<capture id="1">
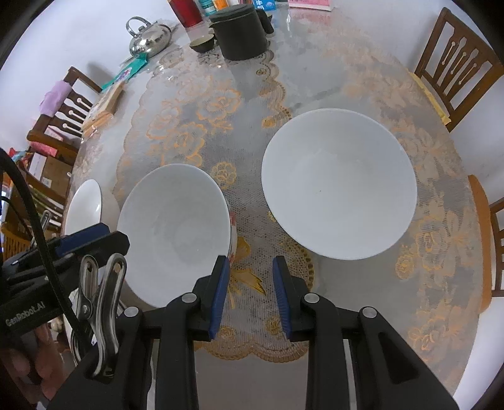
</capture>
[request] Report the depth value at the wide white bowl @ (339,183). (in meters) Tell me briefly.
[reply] Maybe 0.163 meters.
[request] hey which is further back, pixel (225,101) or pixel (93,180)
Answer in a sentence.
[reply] I think pixel (225,101).
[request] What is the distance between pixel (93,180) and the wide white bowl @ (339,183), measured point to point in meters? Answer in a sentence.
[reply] That's roughly 0.302 meters.
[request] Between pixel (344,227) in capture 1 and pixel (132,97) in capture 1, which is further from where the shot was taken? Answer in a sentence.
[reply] That would be pixel (132,97) in capture 1.
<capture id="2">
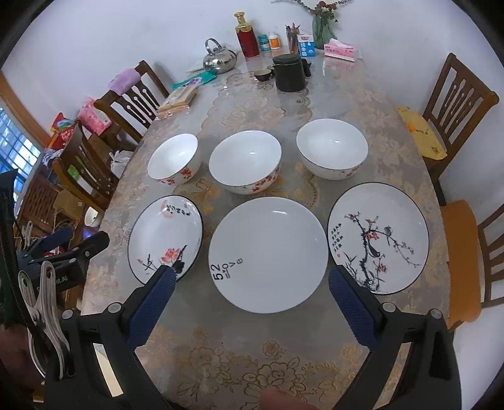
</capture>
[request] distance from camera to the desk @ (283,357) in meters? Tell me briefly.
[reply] About 0.220 meters from the camera.
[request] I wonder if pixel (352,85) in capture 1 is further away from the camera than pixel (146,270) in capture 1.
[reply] Yes.
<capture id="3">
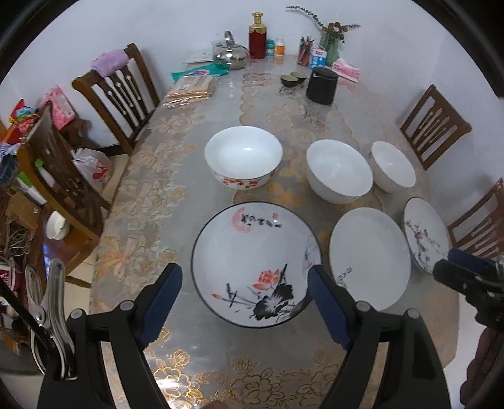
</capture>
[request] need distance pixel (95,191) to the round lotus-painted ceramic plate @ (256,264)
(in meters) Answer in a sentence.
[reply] I'd say 0.982 meters.
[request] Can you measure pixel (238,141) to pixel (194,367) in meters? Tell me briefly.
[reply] Somewhere around 0.385 meters.
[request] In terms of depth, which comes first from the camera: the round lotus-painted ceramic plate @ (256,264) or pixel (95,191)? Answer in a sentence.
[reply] That's the round lotus-painted ceramic plate @ (256,264).
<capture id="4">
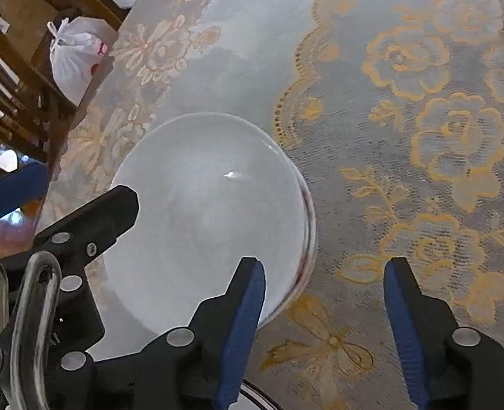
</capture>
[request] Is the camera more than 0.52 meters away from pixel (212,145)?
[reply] No.
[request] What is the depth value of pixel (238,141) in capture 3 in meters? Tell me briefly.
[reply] Depth: 0.340 meters.
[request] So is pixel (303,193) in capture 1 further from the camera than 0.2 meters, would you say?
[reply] No.
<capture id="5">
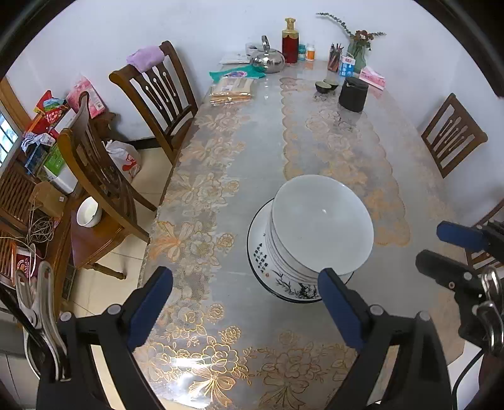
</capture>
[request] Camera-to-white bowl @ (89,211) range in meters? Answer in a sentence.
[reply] The camera is 0.736 meters from the white bowl @ (89,211).
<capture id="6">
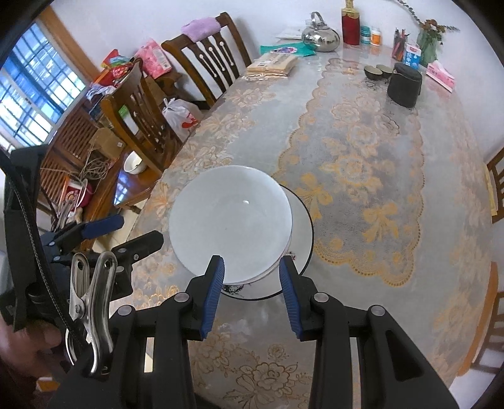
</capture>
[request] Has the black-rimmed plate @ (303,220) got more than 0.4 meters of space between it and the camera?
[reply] No.
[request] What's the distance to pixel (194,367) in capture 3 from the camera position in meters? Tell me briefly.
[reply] Roughly 0.208 meters.
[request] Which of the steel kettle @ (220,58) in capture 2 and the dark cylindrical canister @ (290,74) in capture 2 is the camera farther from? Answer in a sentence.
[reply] The steel kettle, it's more distant.
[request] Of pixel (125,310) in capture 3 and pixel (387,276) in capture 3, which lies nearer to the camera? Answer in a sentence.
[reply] That's pixel (125,310) in capture 3.
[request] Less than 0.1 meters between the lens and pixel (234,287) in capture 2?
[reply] No.
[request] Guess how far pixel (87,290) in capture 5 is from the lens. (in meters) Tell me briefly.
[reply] Roughly 1.020 meters.
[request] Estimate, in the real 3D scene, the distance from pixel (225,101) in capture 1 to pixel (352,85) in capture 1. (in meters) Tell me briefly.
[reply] approx 0.197 meters
